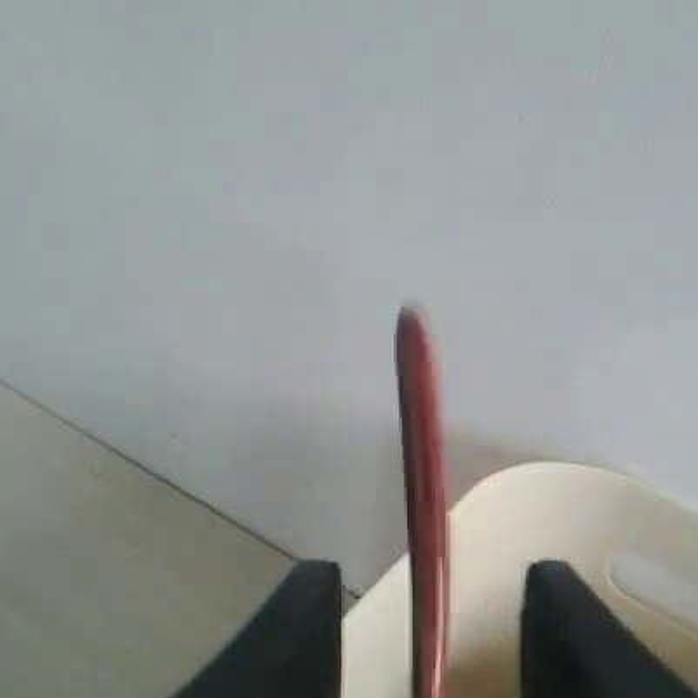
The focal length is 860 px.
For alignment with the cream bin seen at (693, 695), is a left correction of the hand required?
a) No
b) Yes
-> a
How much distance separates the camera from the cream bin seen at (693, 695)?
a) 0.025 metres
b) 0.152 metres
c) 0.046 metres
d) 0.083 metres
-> d
